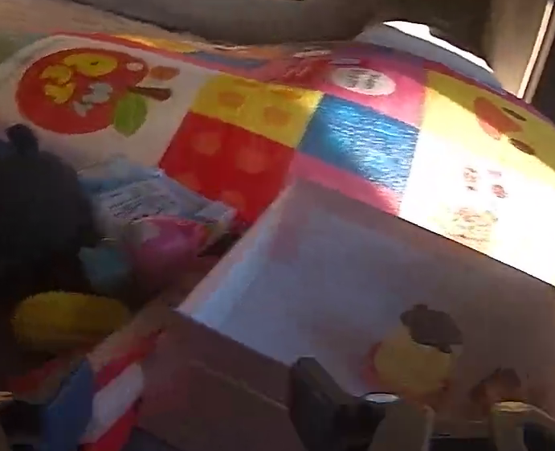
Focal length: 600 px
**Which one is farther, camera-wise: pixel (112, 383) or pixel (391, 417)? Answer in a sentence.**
Of pixel (112, 383) and pixel (391, 417), the camera is farther from pixel (112, 383).

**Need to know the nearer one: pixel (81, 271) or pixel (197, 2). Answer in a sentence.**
Looking at pixel (81, 271) and pixel (197, 2), the camera sits closer to pixel (81, 271).

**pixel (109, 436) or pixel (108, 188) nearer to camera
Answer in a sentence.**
Looking at pixel (109, 436) and pixel (108, 188), the camera sits closer to pixel (109, 436).

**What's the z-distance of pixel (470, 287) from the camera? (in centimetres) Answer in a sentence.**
Pixel (470, 287) sits 38.4 cm from the camera.

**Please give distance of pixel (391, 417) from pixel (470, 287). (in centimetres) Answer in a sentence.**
Taking depth into account, pixel (391, 417) and pixel (470, 287) are 31.6 cm apart.

